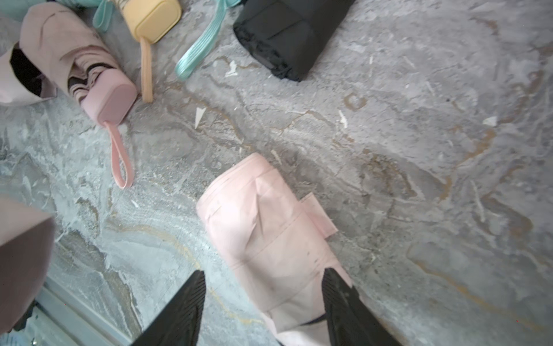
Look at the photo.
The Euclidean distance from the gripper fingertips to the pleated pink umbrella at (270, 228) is three centimetres.
